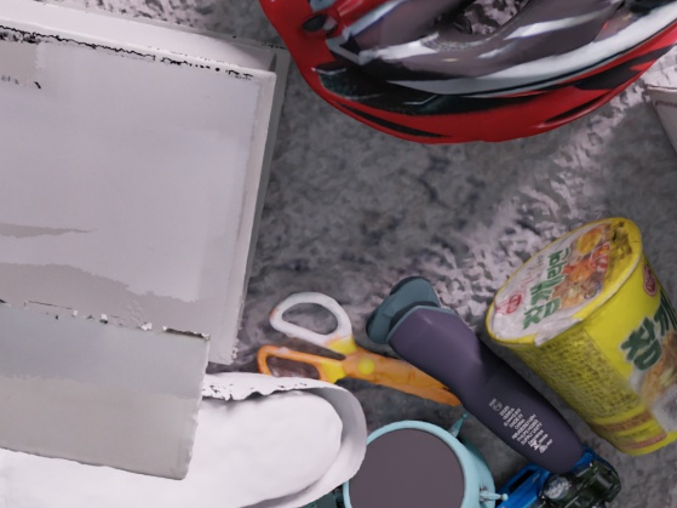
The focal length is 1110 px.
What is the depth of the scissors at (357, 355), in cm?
65.6
